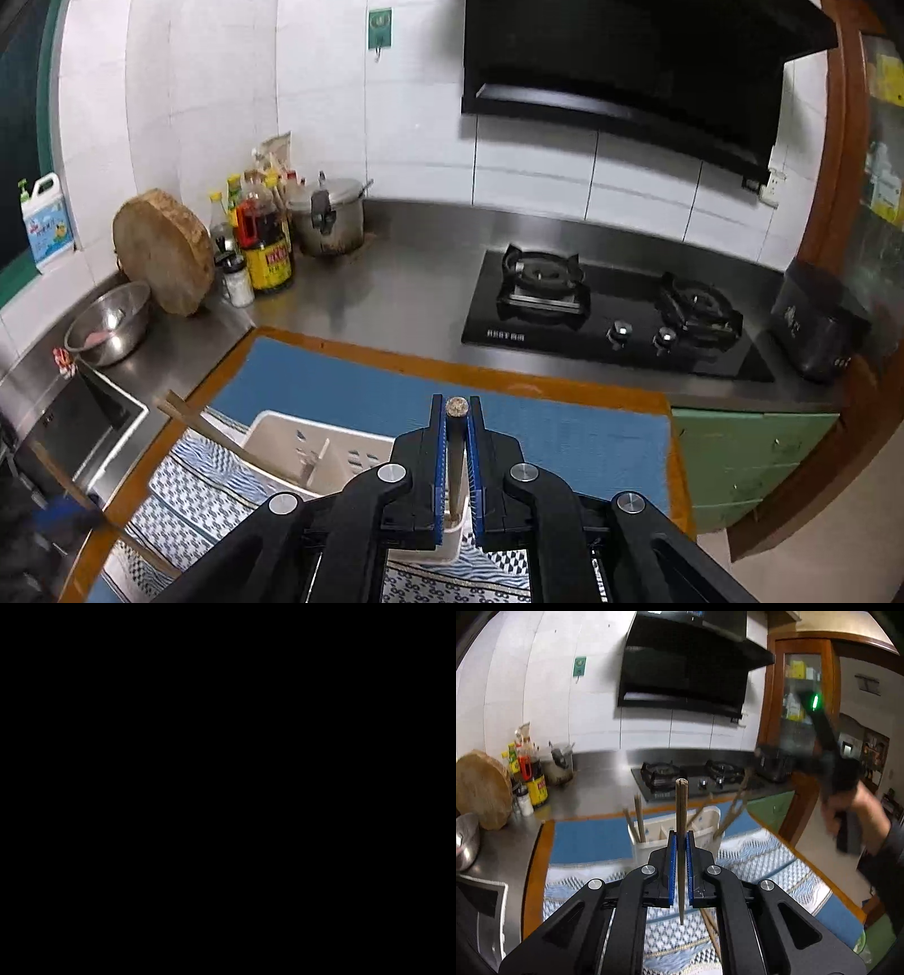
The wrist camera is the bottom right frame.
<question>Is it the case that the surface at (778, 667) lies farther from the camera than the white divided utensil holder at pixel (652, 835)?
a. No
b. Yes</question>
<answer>b</answer>
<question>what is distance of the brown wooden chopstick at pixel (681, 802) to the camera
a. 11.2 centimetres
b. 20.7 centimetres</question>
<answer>a</answer>
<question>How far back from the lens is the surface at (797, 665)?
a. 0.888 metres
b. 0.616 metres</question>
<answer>a</answer>
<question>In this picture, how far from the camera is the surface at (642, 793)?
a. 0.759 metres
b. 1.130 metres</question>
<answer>a</answer>
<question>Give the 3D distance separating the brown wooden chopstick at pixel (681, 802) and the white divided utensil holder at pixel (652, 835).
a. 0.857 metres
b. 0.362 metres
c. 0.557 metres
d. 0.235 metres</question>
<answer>d</answer>
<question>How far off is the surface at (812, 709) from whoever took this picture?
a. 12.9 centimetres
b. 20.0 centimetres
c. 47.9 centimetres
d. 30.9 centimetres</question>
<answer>a</answer>
